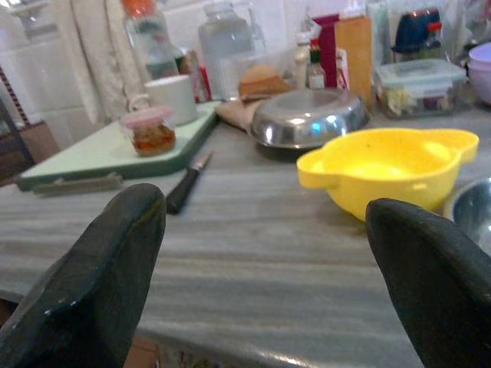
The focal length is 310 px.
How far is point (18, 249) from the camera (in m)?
0.328
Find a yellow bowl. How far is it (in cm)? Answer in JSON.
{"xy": [388, 166], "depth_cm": 28.9}
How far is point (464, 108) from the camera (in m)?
0.459
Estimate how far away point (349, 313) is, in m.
0.188
